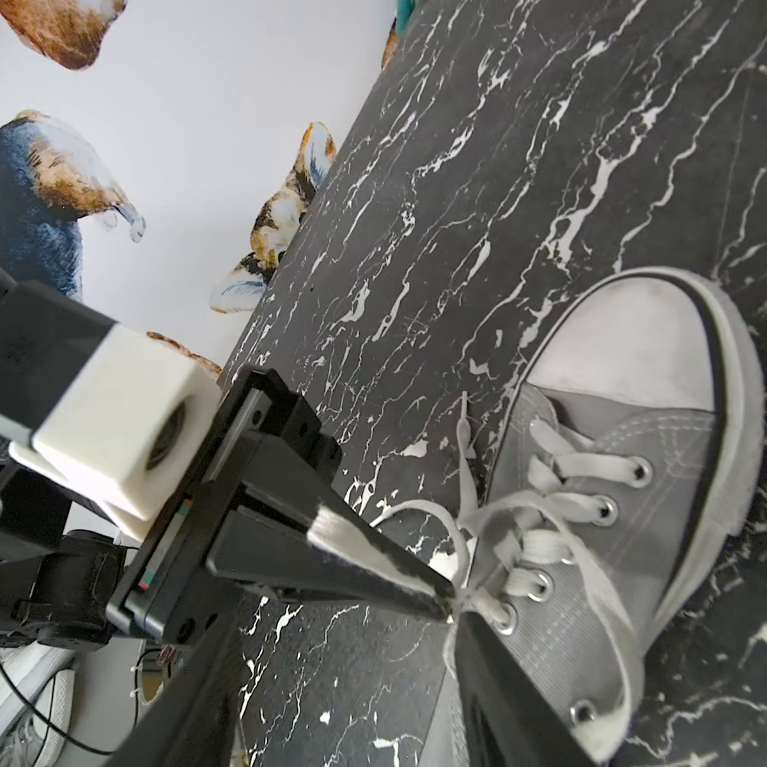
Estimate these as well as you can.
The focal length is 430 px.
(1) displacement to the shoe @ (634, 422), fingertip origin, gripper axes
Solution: I'd say 9.3 centimeters right, 1.2 centimeters up and 6.7 centimeters forward.
